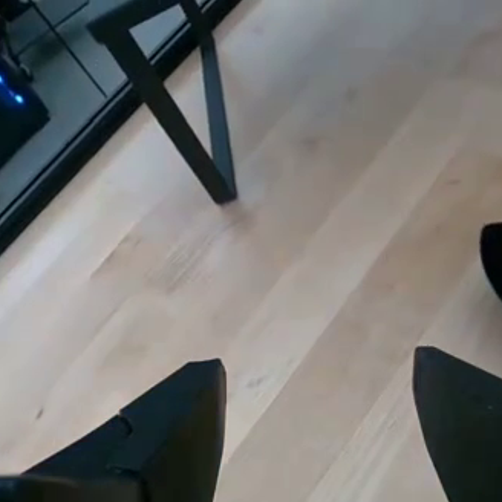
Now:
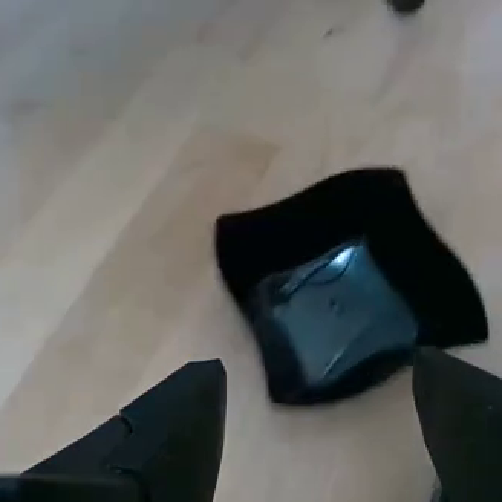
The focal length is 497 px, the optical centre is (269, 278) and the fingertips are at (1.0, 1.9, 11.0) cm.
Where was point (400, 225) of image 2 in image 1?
out of view
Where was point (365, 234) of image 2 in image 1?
out of view
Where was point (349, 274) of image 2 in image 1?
out of view
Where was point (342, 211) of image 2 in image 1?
out of view
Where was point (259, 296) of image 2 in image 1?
out of view
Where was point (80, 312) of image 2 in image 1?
[358, 300]
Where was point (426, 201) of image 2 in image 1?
out of view
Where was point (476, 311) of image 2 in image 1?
out of view
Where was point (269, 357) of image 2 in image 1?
out of view
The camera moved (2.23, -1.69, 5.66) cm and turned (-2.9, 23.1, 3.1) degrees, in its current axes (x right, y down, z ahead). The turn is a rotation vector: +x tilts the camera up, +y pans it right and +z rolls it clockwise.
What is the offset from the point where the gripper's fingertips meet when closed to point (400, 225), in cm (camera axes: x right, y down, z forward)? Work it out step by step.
Same point in image 1: out of view, so can't triangulate
Depth ≈ 21.7 cm
Right of the camera = (x - centre x) * depth / focal length = (400 - 269) * 21.7 / 497 = 5.7 cm
Down from the camera = (y - centre y) * depth / focal length = (225 - 278) * 21.7 / 497 = -2.3 cm
From the fingertips = (right, down, depth) - fingertips = (5.7, -2.3, 21.7) - (1.0, 1.9, 11.0) = (4.7, -4.2, 10.7) cm
Is that point where the fingertips would close? no
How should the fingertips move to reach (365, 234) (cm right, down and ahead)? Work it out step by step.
Same point in image 1: out of view, so can't triangulate
Depth ≈ 22.9 cm
Right of the camera = (x - centre x) * depth / focal length = (365 - 269) * 22.9 / 497 = 4.4 cm
Down from the camera = (y - centre y) * depth / focal length = (234 - 278) * 22.9 / 497 = -2.0 cm
From the fingertips = (right, down, depth) - fingertips = (4.4, -2.0, 22.9) - (1.0, 1.9, 11.0) = (3.4, -3.9, 11.9) cm
Is that point where the fingertips would close? no
